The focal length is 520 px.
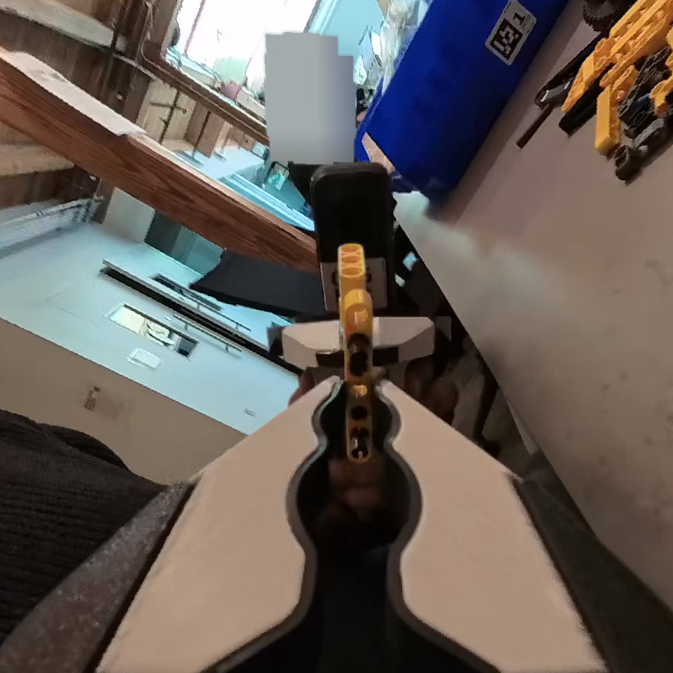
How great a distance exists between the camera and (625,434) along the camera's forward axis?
157mm

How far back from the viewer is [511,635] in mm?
61

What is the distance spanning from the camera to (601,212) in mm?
251

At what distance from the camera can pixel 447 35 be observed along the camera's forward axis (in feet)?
1.640

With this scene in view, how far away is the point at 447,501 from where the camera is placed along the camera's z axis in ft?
0.283

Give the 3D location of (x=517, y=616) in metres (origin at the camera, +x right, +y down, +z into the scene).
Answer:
(0.025, 0.039, 0.064)

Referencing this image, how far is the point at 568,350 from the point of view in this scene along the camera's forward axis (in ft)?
0.691

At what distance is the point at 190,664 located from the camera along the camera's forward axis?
59 millimetres

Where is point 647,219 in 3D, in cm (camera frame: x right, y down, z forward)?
(12.5, -4.3, 21.3)

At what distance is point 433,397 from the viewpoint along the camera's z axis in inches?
10.00

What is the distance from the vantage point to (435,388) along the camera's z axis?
0.831 feet
